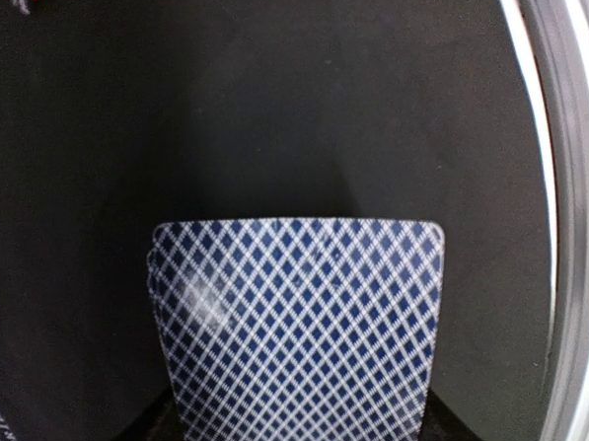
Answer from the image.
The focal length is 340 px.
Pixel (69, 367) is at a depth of 9.5cm.
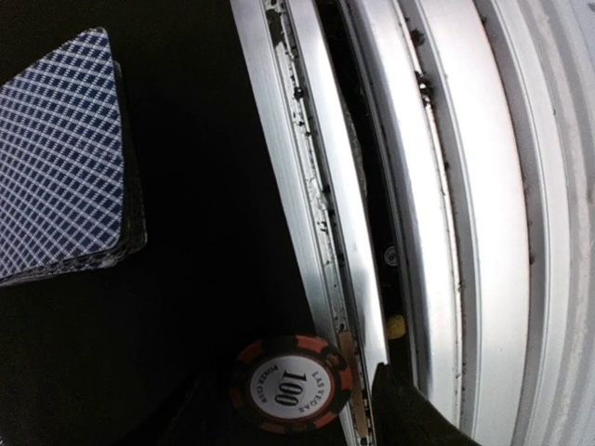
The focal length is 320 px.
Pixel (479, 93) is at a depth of 7.8cm.
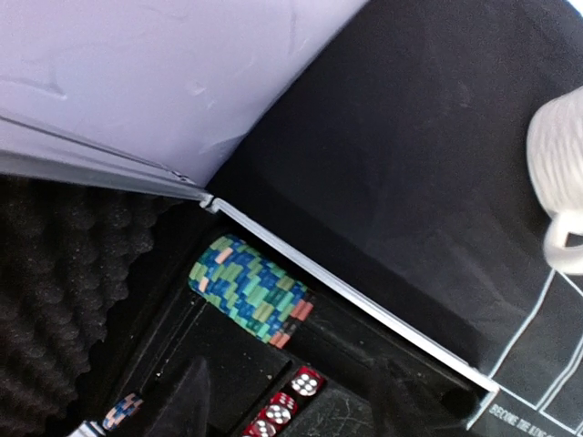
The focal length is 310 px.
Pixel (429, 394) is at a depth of 16.3cm.
